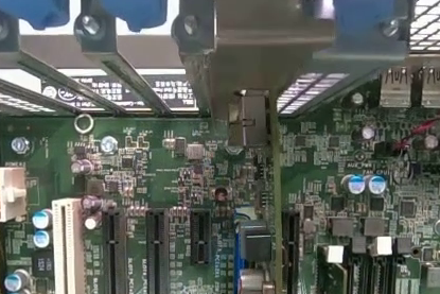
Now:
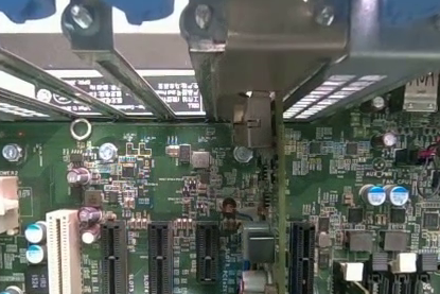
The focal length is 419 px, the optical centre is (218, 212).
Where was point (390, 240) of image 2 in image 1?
[370, 226]
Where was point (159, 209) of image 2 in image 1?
[156, 198]
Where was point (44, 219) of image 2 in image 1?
[49, 206]
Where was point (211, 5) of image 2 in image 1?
[197, 16]
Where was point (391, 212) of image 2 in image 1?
[371, 201]
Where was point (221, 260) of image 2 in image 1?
[213, 245]
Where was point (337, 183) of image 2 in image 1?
[321, 173]
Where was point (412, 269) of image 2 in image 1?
[389, 251]
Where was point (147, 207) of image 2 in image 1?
[145, 196]
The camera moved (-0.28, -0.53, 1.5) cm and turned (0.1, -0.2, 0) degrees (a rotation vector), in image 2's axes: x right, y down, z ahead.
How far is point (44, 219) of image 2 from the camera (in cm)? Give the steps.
In image 1: (49, 206)
Lens distortion: small
With the camera's turn undone = (49, 206) rotated by (-0.1, 0.2, 0) degrees = (51, 207)
Parallax in y = 207 - 219 = -12 px
Pixels from centre = 207 - 212 = -5 px
Depth = (focal length * move down - pixels from centre * move ahead) / parallax = (419 * (-0.53) - (-5) * 1.5) / (-12) = (-222.07 - (-7.5)) / (-12) = -214.57 / (-12) = 17.9 cm
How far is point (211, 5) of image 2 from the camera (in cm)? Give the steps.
In image 1: (197, 16)
Lens distortion: small
With the camera's turn undone = (197, 16) rotated by (-0.1, 0.2, 0) degrees = (198, 17)
Parallax in x = 198 - 211 = -13 px
Pixels from centre = 198 - 218 = -20 px
Depth = (focal length * move right - pixels from centre * move ahead) / parallax = (419 * (-0.28) - (-20) * 1.5) / (-13) = (-117.32 - (-30)) / (-13) = -87.32 / (-13) = 6.7 cm
